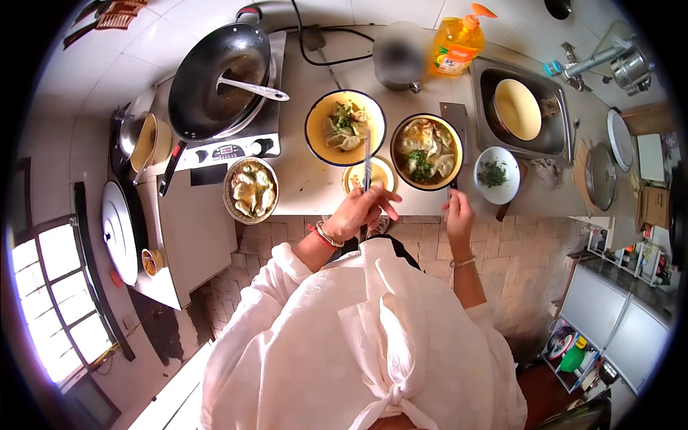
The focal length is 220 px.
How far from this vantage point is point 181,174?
2.700ft

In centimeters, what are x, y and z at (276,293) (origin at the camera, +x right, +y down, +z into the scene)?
(-12.8, 13.3, 35.0)

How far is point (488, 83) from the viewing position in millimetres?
517

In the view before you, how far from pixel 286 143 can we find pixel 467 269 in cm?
55.4

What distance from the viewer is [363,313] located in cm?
22.1

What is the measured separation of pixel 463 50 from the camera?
348mm

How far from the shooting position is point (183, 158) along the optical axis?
0.62m

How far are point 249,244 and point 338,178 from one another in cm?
116.0

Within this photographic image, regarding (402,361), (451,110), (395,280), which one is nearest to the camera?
(402,361)

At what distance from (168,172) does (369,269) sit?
56.2 cm

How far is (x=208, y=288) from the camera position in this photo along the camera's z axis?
61.17 inches

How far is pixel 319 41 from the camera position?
19.83 inches

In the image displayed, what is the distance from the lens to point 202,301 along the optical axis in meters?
1.46

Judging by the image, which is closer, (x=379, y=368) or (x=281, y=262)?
(x=379, y=368)

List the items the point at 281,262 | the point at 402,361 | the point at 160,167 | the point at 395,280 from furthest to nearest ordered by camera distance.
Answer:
the point at 160,167
the point at 281,262
the point at 395,280
the point at 402,361

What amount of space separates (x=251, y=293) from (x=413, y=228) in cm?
112.3

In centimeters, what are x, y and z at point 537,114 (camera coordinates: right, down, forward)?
(65.6, -35.7, 49.5)

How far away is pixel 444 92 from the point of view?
50.9 centimetres

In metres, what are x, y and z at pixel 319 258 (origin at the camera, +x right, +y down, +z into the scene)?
(-0.054, 0.074, 0.384)

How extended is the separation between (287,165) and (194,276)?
0.77 metres

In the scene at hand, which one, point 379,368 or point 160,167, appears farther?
point 160,167

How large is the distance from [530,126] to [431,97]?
40.4 cm

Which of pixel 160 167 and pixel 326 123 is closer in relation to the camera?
pixel 326 123
